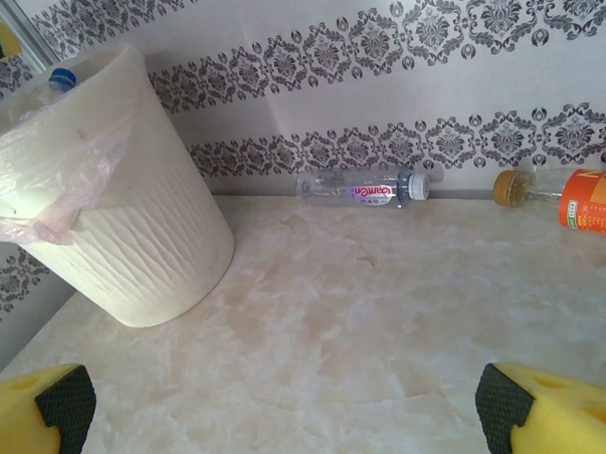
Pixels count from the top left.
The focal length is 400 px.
### Measure how far the orange-labelled bottle at (565, 195) is from the gripper's fingertips. (in cm) Roughly is fine. Don't use digits.
Thirty-nine centimetres

### Distance, please: fingertips to the bin at (134, 241). (in cm) Roughly is fine. Don't use digits.
Forty centimetres

